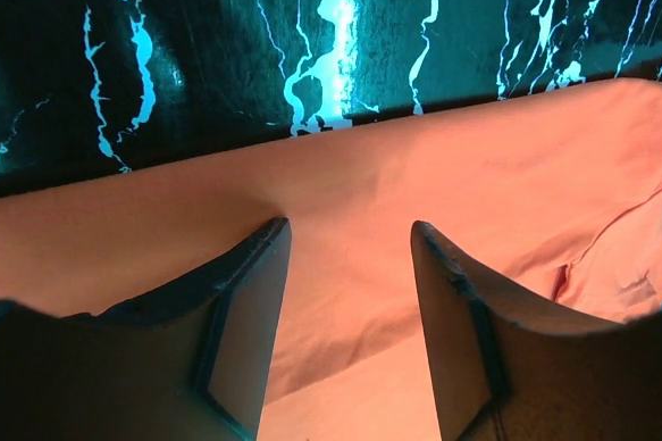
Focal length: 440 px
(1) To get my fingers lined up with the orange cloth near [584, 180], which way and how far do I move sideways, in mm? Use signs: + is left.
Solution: -127
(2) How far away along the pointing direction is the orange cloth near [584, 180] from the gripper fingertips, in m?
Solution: 0.071
